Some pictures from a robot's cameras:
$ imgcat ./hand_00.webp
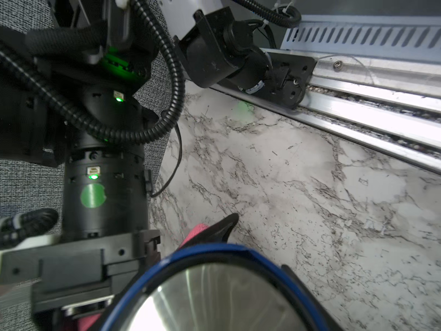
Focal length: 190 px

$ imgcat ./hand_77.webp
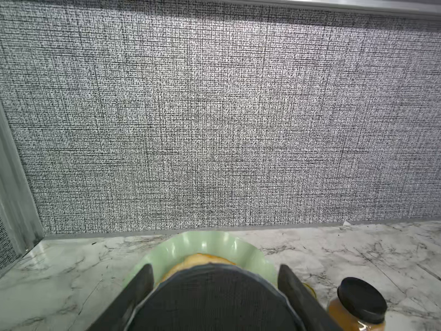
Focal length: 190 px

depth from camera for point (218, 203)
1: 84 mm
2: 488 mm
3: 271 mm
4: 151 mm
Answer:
2
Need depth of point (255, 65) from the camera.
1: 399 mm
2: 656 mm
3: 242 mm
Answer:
1
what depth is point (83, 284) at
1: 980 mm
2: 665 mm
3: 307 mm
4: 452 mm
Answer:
3
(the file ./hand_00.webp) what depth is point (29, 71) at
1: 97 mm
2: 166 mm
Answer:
1
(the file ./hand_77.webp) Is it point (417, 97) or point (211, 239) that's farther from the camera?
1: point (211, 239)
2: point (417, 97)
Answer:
2
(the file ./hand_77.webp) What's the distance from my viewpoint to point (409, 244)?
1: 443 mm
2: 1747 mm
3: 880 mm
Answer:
1
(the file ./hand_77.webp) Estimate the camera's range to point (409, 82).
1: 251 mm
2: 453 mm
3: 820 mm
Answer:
2
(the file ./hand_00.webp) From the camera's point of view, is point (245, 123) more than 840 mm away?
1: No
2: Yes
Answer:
1
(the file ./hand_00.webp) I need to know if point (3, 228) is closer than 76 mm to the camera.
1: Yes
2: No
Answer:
2
